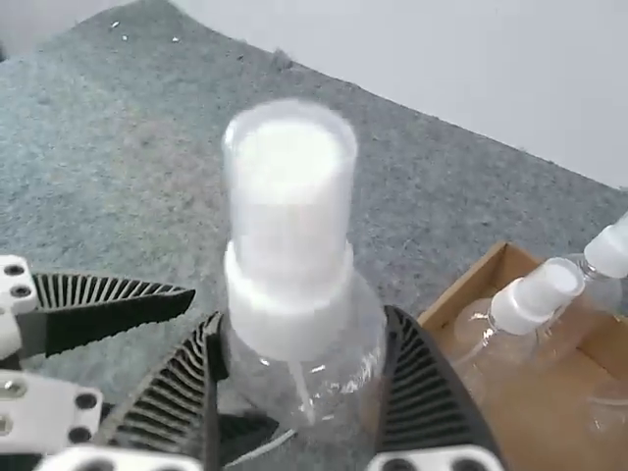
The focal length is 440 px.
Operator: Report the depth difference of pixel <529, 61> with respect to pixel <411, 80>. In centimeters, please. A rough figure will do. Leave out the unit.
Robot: -8
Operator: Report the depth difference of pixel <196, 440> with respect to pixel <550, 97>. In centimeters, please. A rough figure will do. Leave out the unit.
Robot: -34
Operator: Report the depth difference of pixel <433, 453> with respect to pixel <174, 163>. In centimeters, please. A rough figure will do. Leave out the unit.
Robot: -37
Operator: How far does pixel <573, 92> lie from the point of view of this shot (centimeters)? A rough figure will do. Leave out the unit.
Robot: 40
